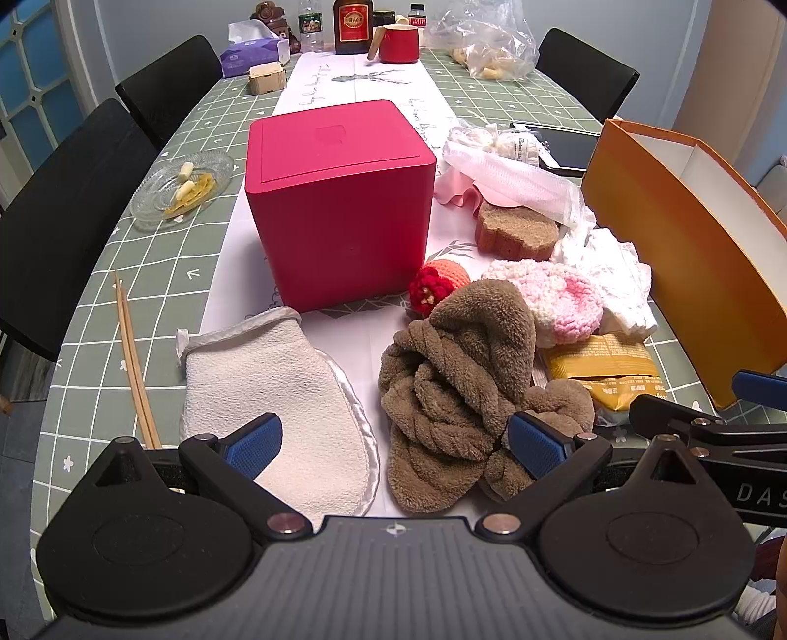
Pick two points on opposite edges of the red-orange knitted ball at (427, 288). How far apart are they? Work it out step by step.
Actual size: about 4.8 cm
Endpoints: (410, 303), (459, 263)
Size in pixels = sqrt((459 - 410)^2 + (303 - 263)^2) = 63 px
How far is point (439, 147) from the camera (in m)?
0.445
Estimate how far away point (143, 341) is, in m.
0.271
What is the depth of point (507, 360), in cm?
18.0
